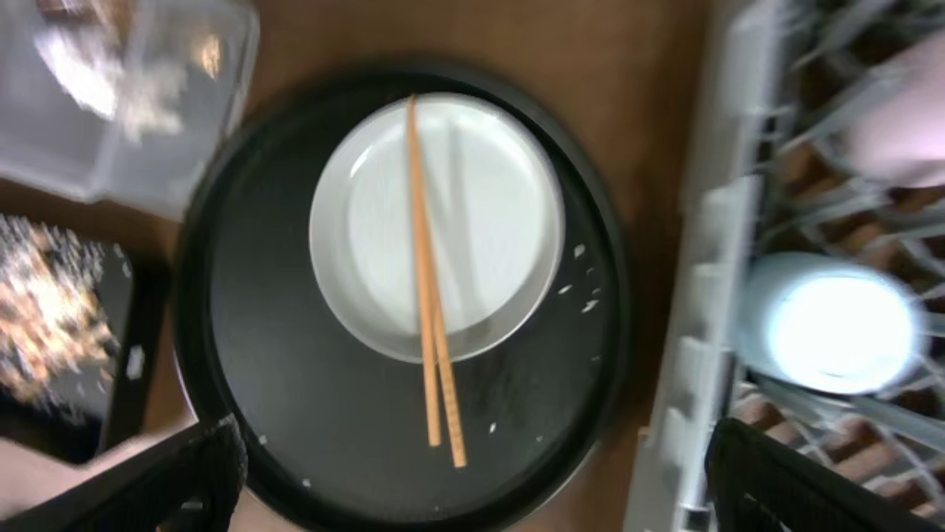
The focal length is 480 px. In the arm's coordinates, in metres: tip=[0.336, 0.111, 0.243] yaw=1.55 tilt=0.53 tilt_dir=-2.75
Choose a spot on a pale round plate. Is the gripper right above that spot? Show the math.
Pale round plate: pixel (493, 194)
Where the gripper would land: (549, 334)
Error right in the image ~ -0.039 m
Error up in the image ~ 0.099 m
Image right, in the arm's axes = (cos(yaw), sin(yaw)) = (cos(1.55), sin(1.55)) = (0.021, 1.000)
Image up, in the arm's axes = (-sin(yaw), cos(yaw)) = (-1.000, 0.021)
Move = error right * image right + error up * image up = -0.039 * (0.021, 1.000) + 0.099 * (-1.000, 0.021) = (-0.100, -0.037) m
Goal = tip + move = (0.336, 0.111) + (-0.100, -0.037) = (0.236, 0.074) m
Length of the move = sqrt((-0.100)**2 + (-0.037)**2) = 0.107 m
Lined up (within 0.02 m)? 0.107 >= 0.02, so no
